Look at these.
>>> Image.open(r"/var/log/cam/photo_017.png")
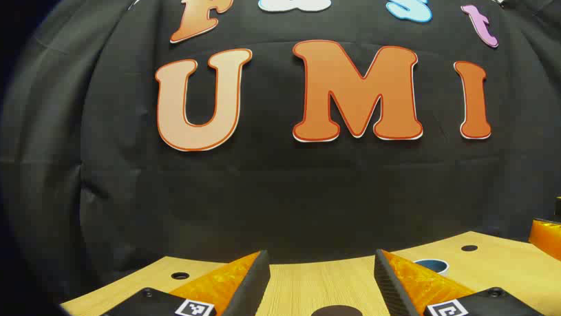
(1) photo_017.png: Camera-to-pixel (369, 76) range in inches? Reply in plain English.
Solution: It's 19.7in away.
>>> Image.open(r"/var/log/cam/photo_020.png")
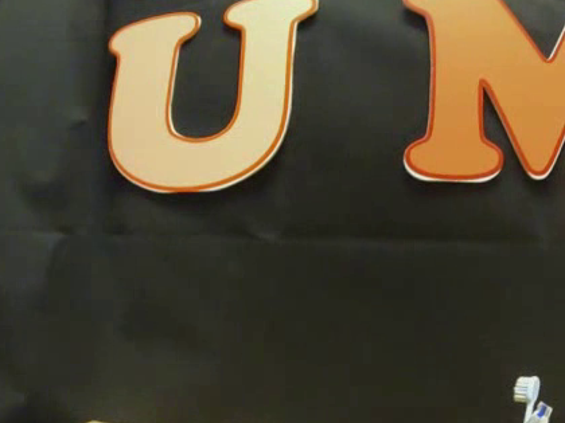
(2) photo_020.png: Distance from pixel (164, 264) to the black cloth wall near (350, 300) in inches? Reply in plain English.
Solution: Estimated: 9.9in.
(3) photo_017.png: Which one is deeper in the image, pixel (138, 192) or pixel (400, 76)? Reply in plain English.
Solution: Pixel (138, 192) is more distant.
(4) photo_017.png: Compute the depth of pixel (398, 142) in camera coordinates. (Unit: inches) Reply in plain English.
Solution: Estimated at 20.2in.
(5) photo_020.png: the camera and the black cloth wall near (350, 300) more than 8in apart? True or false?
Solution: True.
